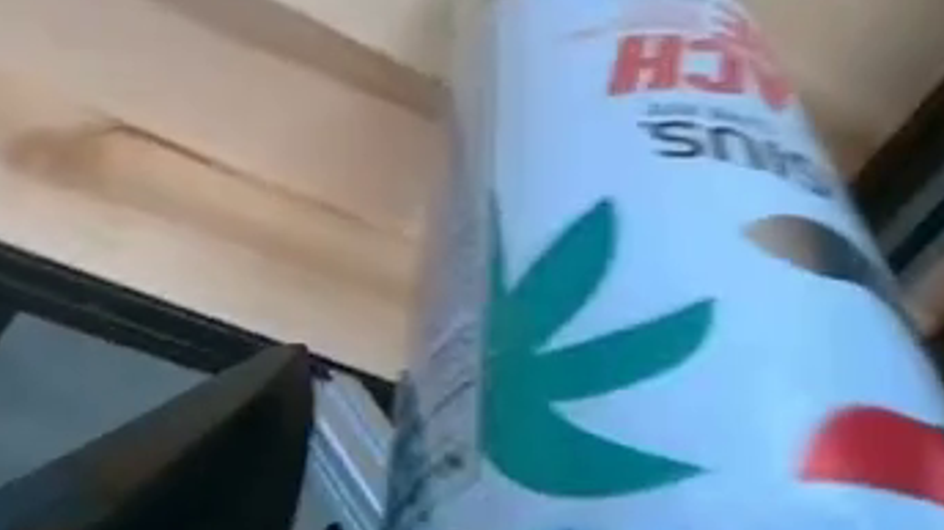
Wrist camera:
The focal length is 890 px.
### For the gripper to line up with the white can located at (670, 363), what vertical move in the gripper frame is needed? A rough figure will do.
up: 17 mm

